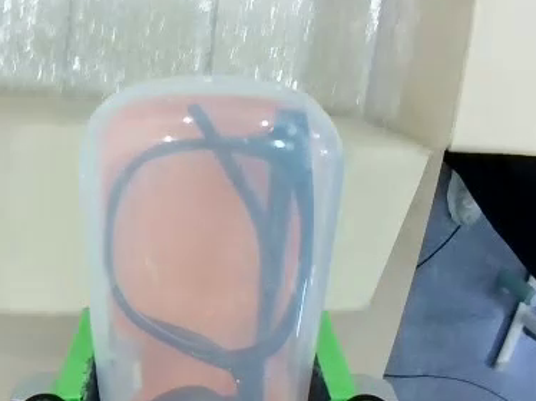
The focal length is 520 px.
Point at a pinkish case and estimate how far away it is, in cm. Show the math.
Position in the image: (215, 284)
Opposite edges: (91, 299), (324, 299)
Size in the image = 324 - 91 = 233 px
Actual size ~ 5.4 cm
Depth = focal length * actual size / size in the image = 520 * 5.4 / 233 = 12.1 cm
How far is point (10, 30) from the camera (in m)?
0.314
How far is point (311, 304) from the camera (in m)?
0.117
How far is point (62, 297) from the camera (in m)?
0.310
